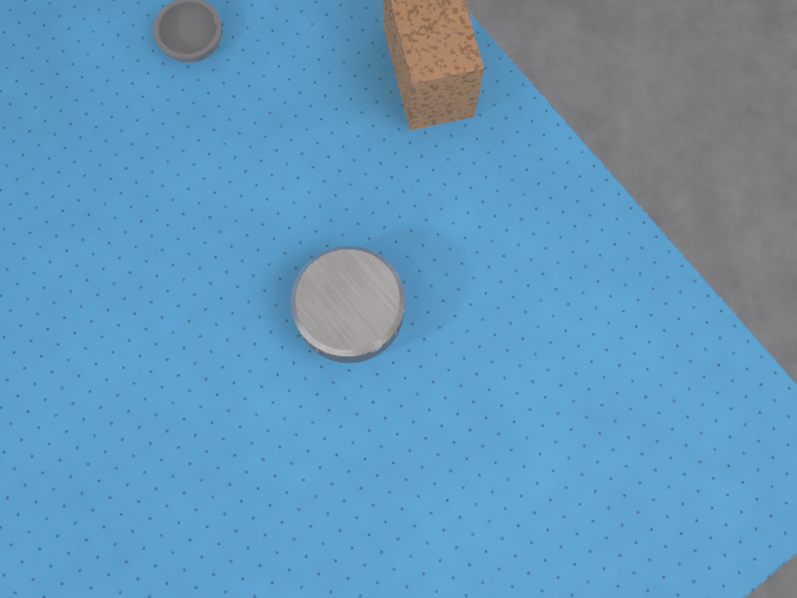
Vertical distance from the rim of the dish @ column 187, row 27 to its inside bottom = 10 millimeters
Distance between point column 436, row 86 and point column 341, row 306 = 179 millimeters
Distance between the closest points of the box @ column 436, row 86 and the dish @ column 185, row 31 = 135 millimeters
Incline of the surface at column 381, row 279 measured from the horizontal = 0 degrees
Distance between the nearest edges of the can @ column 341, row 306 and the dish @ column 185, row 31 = 204 millimeters
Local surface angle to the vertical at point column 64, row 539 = 90 degrees
